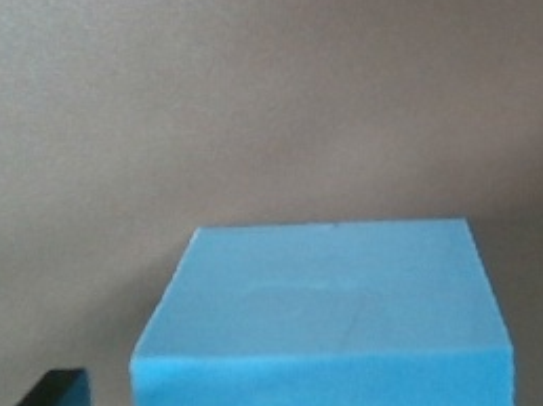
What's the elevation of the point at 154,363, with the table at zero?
2.3 inches.
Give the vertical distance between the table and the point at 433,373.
2.4 inches.
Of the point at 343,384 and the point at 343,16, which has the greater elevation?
The point at 343,384.
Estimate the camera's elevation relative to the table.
6.9 inches.
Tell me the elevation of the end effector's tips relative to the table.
1.0 inches.
